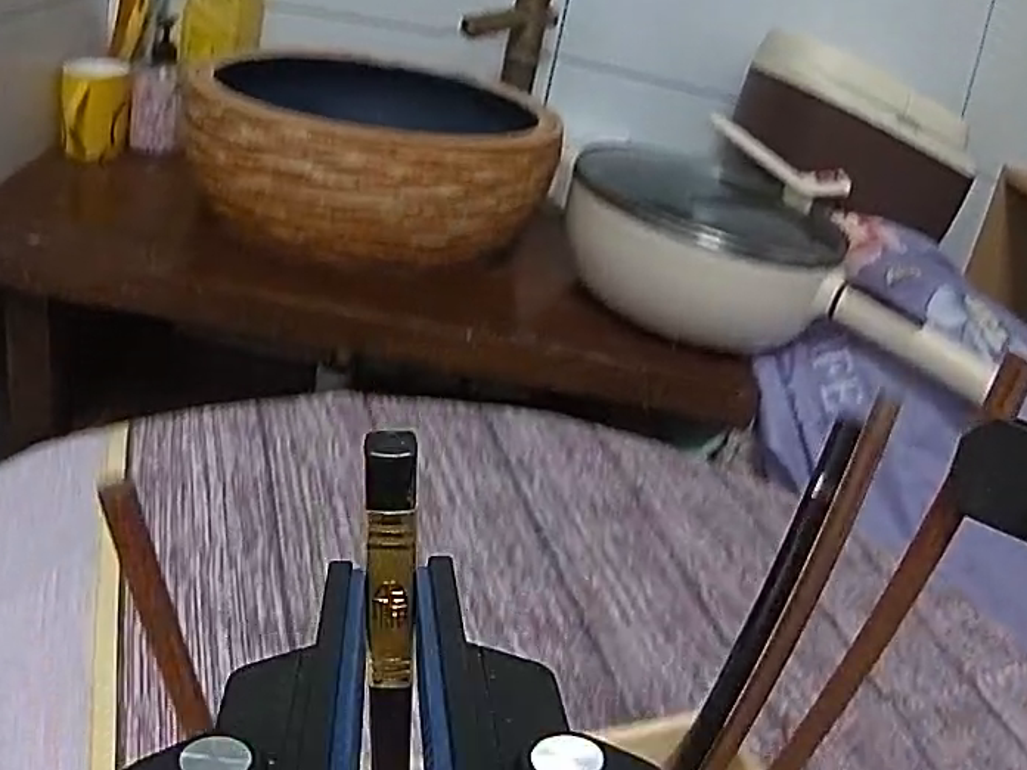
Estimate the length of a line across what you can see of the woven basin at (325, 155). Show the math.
Real span ≈ 34.4 cm
Edges: (184, 142), (550, 180)
Span in the image = √((550 − 184)² + (180 − 142)²) = 368 px
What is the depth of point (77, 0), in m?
1.00
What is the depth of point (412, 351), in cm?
77.2
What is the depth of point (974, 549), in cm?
66.4
